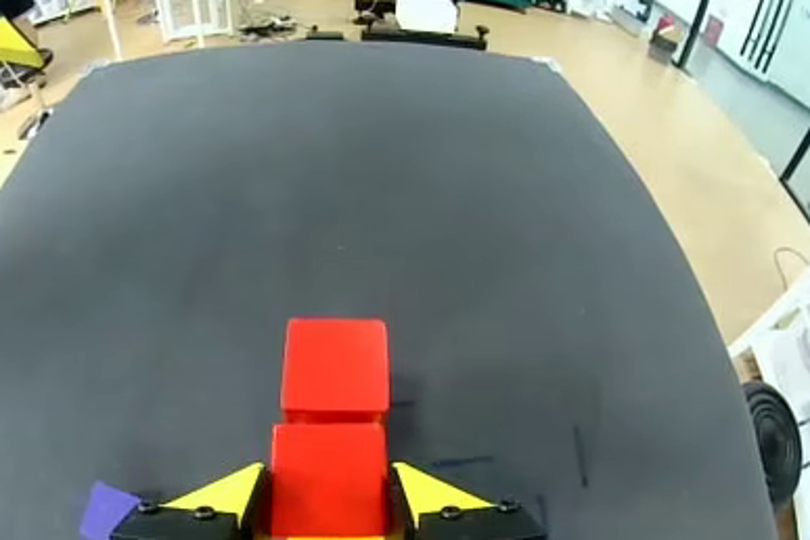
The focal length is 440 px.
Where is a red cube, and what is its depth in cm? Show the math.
Position in the image: (338, 361)
Opposite edges: (283, 370), (388, 370)
Apparent size = 388 - 283 = 105 px
Actual size ≈ 3.0 cm
Depth = focal length · actual size / apparent size = 440 · 3.0 / 105 = 12.6 cm
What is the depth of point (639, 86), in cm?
228.8
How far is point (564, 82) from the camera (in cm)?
49.7
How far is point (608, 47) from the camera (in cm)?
270.0
